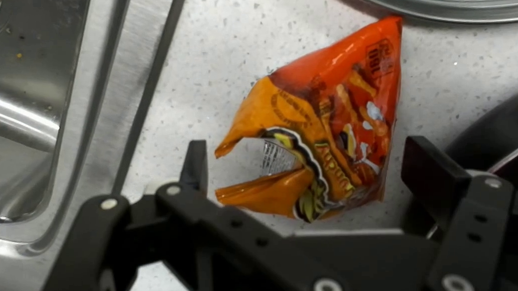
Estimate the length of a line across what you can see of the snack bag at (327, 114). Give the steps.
Physical size ≈ 7.6 cm
Edge pixels: (243, 100), (392, 126)
Size in the image = sqrt((392 - 243)^2 + (126 - 100)^2) = 151 px
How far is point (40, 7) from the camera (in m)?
0.34
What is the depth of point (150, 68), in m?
0.22
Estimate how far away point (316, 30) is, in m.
0.20
